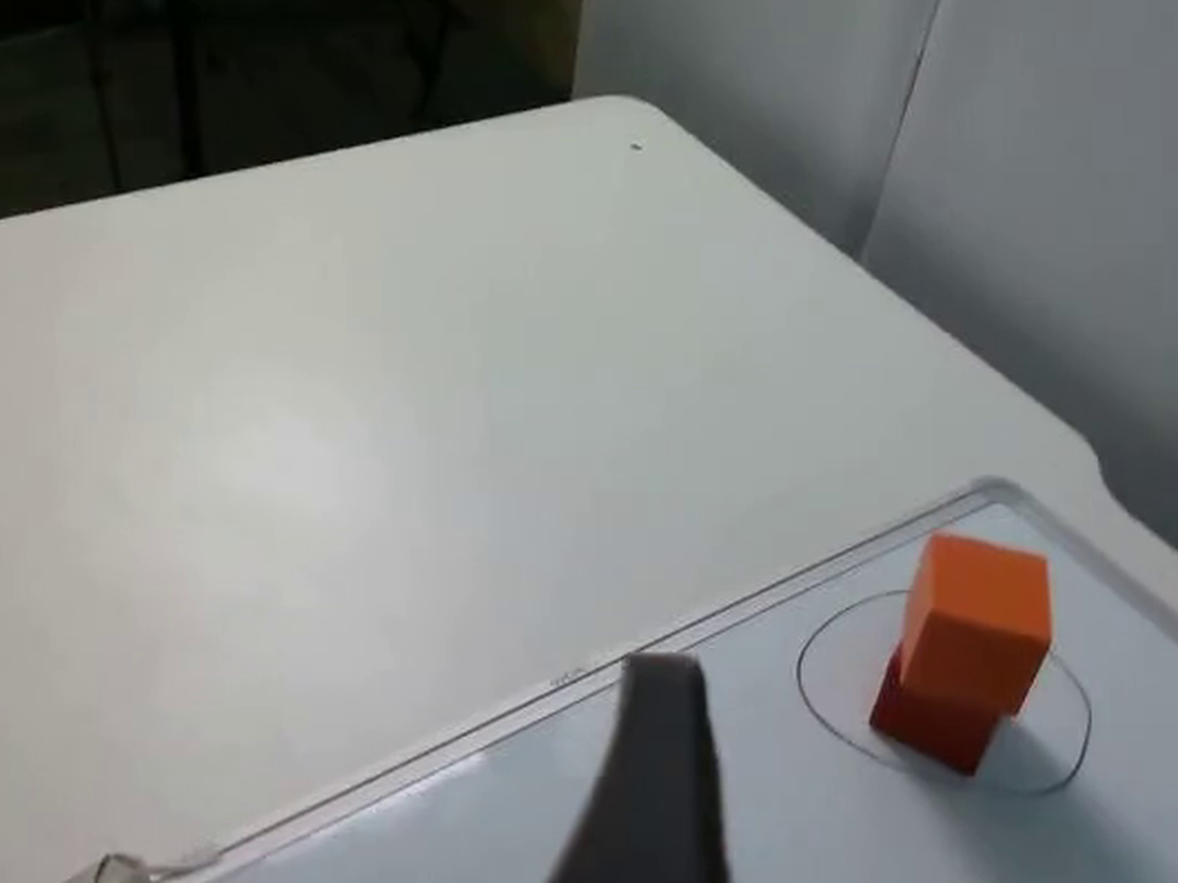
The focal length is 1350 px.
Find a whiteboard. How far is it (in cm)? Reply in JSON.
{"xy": [1128, 773], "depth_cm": 61.8}
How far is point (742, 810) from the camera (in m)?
0.581
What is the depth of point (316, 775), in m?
0.580
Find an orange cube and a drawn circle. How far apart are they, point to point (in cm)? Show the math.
Orange cube: pixel (975, 644), depth ~ 55.1 cm
Drawn circle: pixel (1034, 759), depth ~ 61.8 cm
Gap in the image plane ~ 8.0 cm
Depth gap = 61.8 - 55.1 = 6.7 cm
Total distance = sqrt(gap in the image plane**2 + depth gap**2) = sqrt(8.0**2 + 6.7**2) = 10.4 cm
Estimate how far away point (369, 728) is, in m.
0.601
